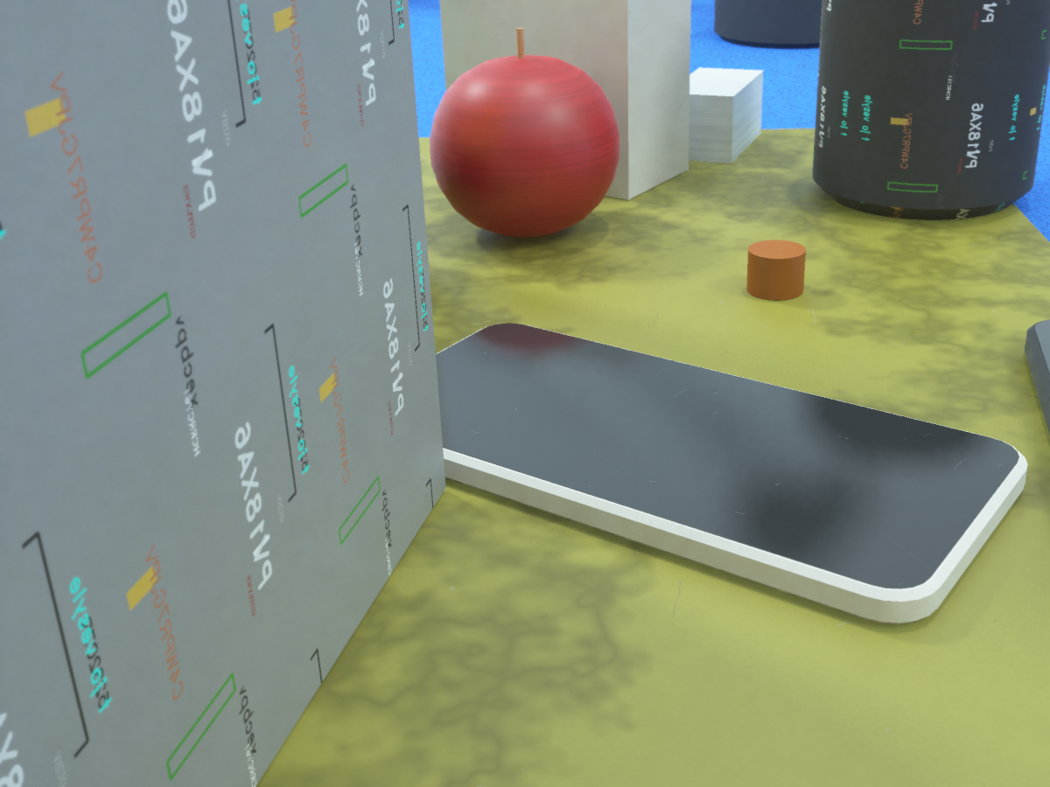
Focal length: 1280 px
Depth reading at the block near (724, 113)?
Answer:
The depth is 21.4 in.
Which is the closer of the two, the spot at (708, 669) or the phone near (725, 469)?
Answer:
Should be the spot at (708, 669).
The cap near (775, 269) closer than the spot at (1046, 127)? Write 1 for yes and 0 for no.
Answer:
1
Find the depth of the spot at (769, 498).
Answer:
About 11.0 in.
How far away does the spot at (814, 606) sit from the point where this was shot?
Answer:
That's 10.1 in.
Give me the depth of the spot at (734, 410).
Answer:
The camera is 12.6 in from the spot at (734, 410).
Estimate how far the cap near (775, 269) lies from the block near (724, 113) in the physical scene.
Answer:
approx 6.4 in
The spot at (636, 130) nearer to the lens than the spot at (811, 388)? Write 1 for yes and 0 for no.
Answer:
0
